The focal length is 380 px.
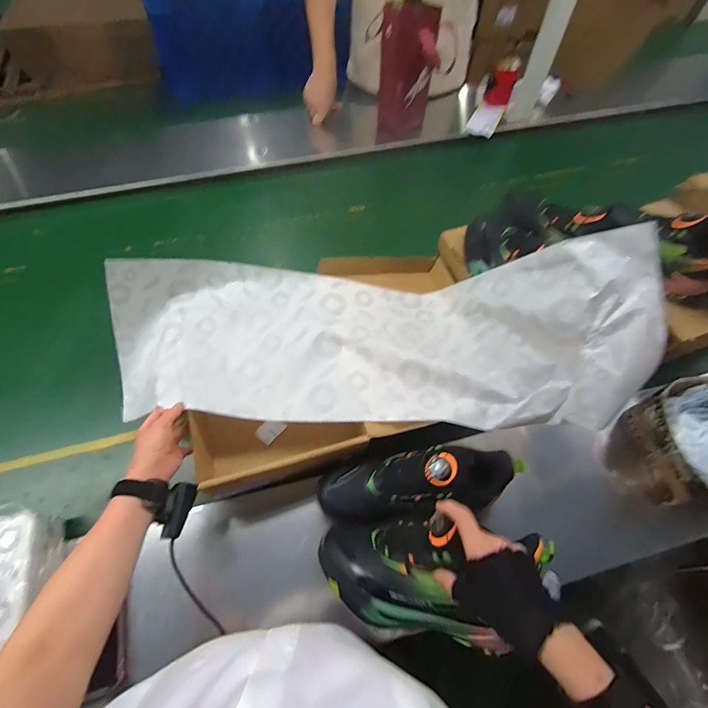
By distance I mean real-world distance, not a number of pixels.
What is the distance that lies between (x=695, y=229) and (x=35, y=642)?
3.231 ft

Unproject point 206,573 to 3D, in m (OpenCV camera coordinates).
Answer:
(-0.244, 0.362, 0.623)

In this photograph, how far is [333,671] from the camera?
270mm

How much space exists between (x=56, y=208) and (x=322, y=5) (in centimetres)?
81.0

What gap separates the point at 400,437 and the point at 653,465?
426 millimetres

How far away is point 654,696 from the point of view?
33.0 cm

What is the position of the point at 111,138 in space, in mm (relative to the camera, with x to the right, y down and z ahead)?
(-1447, -1291, 2256)

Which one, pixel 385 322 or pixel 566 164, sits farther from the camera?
pixel 566 164

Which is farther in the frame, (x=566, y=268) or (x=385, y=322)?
(x=385, y=322)

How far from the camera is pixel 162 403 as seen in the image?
56.7cm

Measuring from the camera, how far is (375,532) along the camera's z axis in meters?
0.49

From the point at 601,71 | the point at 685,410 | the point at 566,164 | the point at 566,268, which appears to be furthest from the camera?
the point at 601,71

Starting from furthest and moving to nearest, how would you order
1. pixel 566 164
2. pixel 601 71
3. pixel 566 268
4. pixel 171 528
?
pixel 601 71
pixel 566 164
pixel 566 268
pixel 171 528

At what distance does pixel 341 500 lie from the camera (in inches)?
21.22

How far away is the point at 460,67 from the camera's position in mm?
1143

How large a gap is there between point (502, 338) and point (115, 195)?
96.3 centimetres

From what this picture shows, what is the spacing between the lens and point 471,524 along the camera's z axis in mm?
392

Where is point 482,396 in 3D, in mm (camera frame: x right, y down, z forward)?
(203, 67, 595)

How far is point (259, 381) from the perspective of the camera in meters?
0.61

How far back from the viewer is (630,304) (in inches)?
19.97

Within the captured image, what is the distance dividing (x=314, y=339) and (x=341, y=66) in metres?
0.99

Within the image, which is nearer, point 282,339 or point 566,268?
point 566,268

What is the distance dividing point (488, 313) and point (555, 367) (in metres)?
0.13
